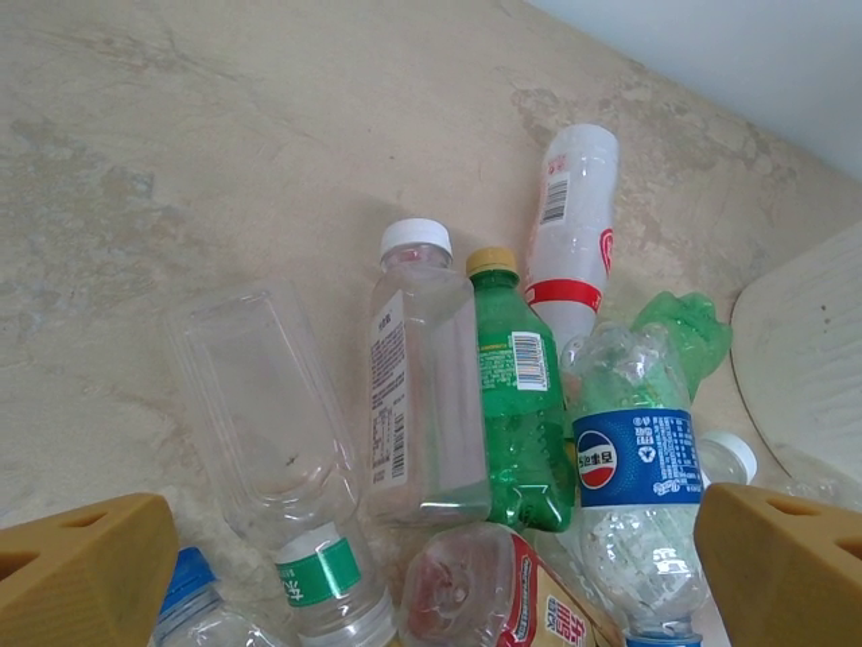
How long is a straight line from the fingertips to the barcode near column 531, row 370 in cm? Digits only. 18.2
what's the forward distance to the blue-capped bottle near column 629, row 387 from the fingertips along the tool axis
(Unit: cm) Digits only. 14.2
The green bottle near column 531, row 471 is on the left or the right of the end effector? right
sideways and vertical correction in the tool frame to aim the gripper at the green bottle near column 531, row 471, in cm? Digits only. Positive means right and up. 4.9, -10.5
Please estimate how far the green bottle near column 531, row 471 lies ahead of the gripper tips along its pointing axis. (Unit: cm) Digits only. 12.7
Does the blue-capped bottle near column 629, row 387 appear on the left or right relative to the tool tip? right
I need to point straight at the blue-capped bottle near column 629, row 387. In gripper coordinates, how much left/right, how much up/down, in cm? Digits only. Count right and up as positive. 9.5, -6.6
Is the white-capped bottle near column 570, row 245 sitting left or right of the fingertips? right
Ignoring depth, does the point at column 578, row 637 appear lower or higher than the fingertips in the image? lower
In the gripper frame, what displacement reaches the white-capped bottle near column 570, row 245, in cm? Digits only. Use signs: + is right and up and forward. 9.1, -3.4, 25.7
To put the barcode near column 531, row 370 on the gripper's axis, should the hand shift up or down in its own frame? down
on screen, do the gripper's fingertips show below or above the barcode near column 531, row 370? below
